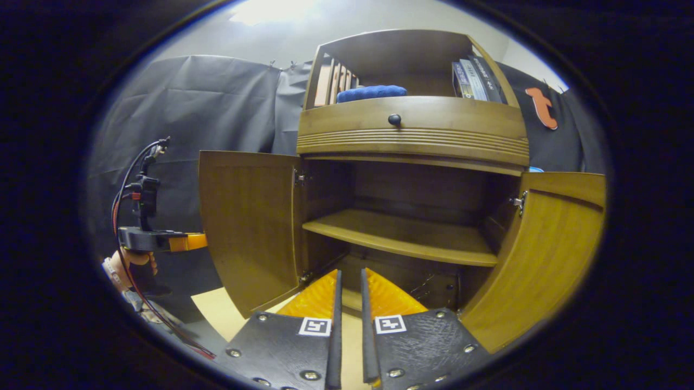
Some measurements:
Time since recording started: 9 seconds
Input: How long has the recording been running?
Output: 9 seconds
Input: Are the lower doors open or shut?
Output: They are open.
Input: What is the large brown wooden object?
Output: It is a wooden cabinet with a drawer and an upper shelf.
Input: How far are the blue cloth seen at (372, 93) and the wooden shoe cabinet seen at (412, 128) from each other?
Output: about 14.3 cm
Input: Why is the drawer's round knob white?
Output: It isn't white; it's black.
